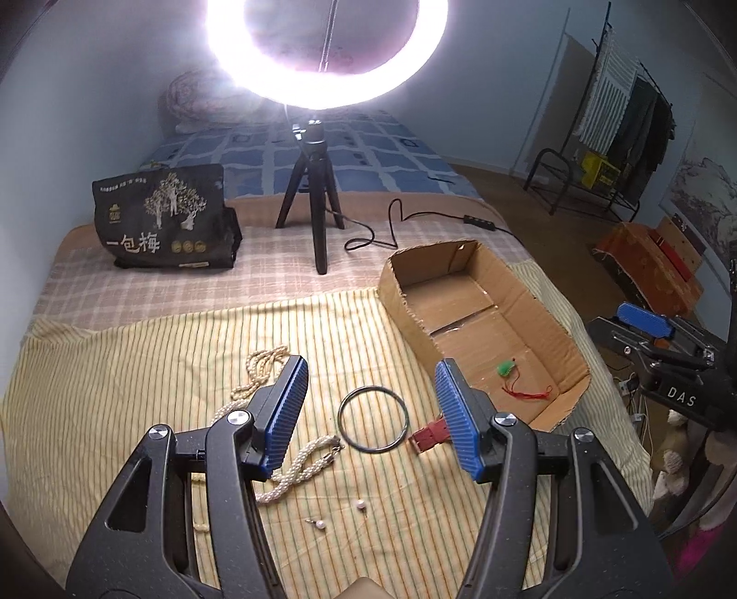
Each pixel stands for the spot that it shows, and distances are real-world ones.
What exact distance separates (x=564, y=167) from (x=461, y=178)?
5.518ft

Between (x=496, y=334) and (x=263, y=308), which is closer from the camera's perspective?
(x=263, y=308)

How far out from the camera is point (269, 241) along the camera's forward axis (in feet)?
1.35

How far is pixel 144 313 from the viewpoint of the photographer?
0.28 metres

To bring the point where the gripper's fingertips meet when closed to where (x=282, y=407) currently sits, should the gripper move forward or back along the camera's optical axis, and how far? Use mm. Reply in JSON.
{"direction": "back", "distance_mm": 46}

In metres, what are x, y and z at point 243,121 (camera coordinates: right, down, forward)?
(-0.457, -0.615, 0.825)

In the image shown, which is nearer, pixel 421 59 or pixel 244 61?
pixel 244 61

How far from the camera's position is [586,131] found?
3.923ft

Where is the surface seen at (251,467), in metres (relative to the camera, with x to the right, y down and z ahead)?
(-0.032, 0.048, 0.061)

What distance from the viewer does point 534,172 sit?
1.60 metres

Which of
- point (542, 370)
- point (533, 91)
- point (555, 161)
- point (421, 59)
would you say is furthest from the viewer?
point (555, 161)

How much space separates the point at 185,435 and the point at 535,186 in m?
2.29

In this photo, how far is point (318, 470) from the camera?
214 mm

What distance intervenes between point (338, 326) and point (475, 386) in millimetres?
171

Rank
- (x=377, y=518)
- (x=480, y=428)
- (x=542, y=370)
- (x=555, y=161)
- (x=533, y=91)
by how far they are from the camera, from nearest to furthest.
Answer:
(x=480, y=428), (x=377, y=518), (x=542, y=370), (x=533, y=91), (x=555, y=161)

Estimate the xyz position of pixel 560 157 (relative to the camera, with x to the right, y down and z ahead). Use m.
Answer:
(1.205, -0.840, 1.349)

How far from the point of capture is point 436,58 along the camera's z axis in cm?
117.8

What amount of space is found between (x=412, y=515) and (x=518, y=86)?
215.6 cm

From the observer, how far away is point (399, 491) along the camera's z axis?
0.692 feet

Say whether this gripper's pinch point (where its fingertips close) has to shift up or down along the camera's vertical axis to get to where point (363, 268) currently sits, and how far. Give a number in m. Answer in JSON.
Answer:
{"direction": "up", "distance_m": 0.067}

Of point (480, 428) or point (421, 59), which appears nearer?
point (480, 428)

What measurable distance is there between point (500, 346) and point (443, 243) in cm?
15.6

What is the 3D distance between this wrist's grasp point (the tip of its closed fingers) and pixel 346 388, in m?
0.16

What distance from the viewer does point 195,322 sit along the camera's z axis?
0.29 meters

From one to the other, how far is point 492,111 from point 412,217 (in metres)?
1.59

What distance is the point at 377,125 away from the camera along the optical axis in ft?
3.41

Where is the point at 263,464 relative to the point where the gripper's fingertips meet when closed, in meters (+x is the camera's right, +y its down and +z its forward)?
(-0.028, 0.012, -0.068)
